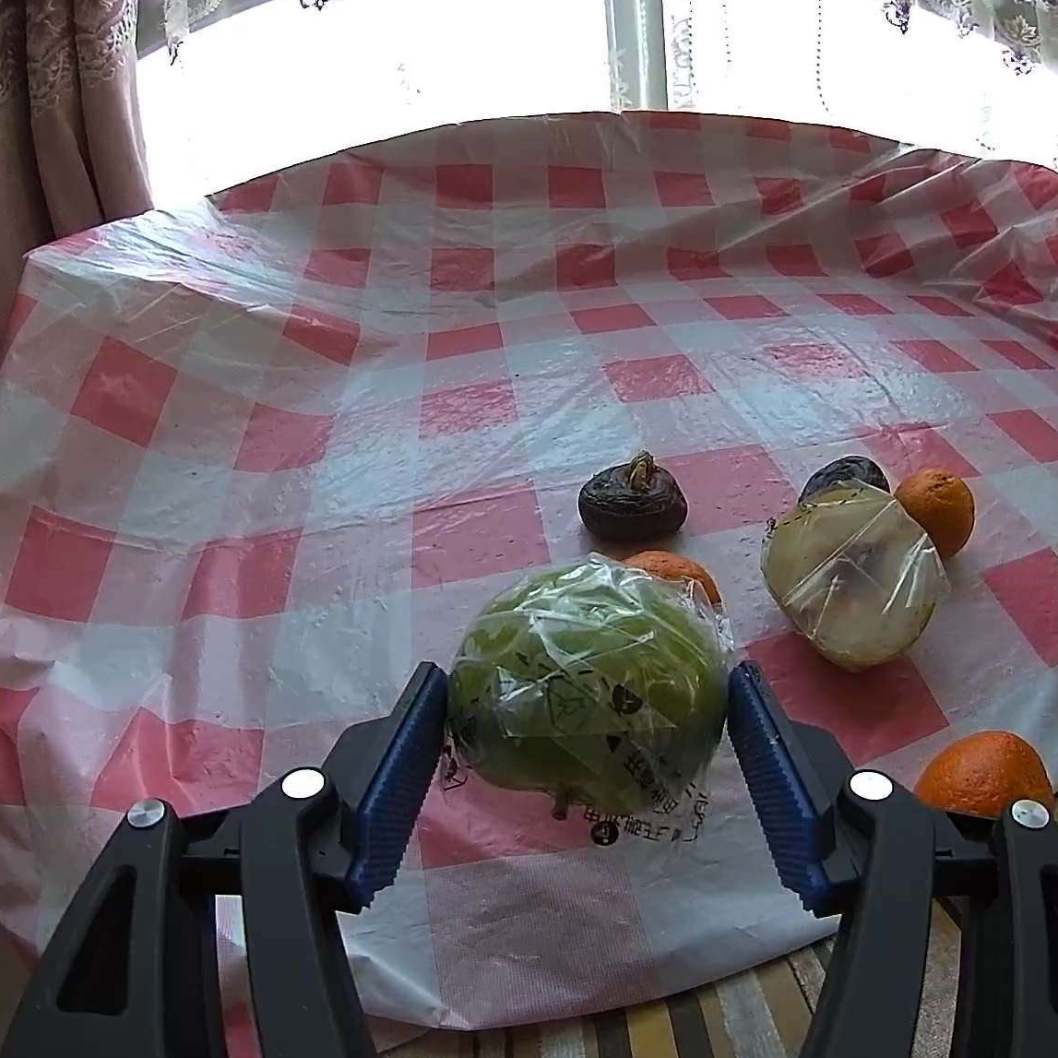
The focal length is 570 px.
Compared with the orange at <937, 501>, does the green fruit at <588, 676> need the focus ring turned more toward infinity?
no
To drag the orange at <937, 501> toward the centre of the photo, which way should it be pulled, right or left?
left
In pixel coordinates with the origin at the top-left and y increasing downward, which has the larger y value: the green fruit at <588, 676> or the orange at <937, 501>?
the green fruit
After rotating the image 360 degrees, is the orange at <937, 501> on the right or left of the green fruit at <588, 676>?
right
